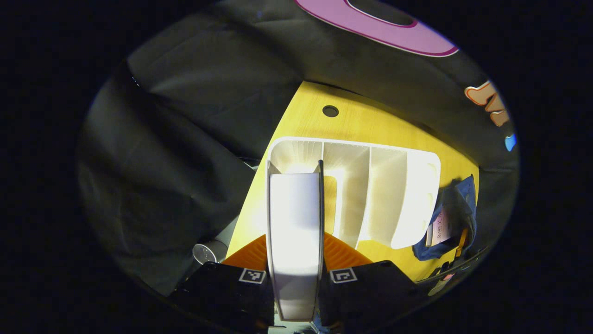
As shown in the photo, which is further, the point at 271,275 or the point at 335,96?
the point at 335,96

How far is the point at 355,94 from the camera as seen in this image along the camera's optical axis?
0.474 metres

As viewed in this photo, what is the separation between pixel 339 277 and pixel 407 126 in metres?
0.629

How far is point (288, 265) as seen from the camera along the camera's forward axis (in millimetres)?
92

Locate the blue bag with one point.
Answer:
(456, 213)

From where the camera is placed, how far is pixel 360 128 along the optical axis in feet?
1.482

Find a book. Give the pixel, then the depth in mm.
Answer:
(295,232), 102 mm

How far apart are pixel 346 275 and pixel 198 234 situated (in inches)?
39.05

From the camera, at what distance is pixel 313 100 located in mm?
474

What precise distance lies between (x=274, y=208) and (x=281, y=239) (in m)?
0.028

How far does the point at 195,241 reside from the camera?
710mm

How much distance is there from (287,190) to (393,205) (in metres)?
0.272

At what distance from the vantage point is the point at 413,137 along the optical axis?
1.442 feet

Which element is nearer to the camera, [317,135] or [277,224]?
[277,224]

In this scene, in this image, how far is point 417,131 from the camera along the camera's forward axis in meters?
0.439

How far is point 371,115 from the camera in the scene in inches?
18.20

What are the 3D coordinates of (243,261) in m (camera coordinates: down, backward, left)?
(0.078, -0.086, 0.040)

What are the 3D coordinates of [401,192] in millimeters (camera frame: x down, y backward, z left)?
(51, -243, -213)

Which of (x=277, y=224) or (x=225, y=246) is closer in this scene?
(x=277, y=224)
